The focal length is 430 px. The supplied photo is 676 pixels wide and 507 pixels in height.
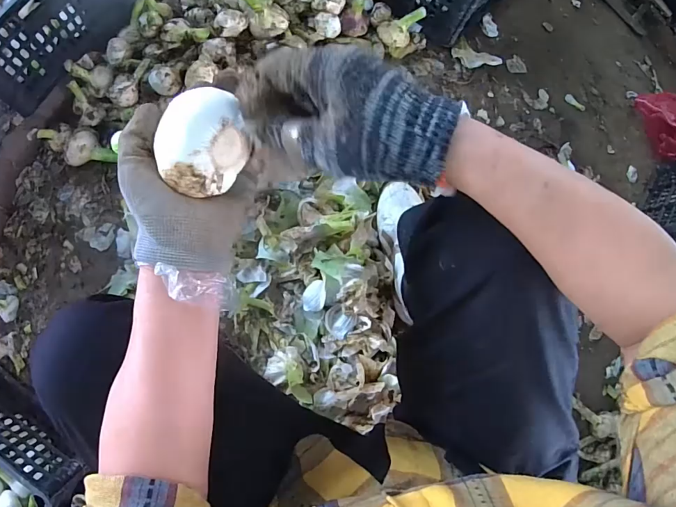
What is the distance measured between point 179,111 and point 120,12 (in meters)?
0.588

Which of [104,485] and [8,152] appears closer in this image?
[104,485]

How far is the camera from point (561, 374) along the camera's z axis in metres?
0.301

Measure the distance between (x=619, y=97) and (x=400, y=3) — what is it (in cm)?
66.1

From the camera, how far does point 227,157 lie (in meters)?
0.261

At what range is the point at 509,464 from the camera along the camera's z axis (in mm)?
334

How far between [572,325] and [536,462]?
0.457 feet

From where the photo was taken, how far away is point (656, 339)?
0.190 m

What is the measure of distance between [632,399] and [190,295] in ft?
0.943

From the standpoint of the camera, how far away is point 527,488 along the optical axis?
0.219 metres

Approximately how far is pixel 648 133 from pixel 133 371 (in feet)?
4.174

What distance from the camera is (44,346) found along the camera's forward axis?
0.880 feet

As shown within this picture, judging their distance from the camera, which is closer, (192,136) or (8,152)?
(192,136)

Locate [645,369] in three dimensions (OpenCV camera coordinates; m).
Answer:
(0.181, 0.058, 0.194)

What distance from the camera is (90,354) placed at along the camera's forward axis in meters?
0.267

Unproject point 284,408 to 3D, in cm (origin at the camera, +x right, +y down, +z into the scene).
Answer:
(-5.1, 15.4, 40.3)

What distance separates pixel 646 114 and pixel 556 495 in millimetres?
1074

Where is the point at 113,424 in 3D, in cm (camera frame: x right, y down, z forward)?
(-15.0, 11.4, 24.4)

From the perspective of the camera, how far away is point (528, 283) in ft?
0.870

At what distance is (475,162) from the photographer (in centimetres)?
22.1
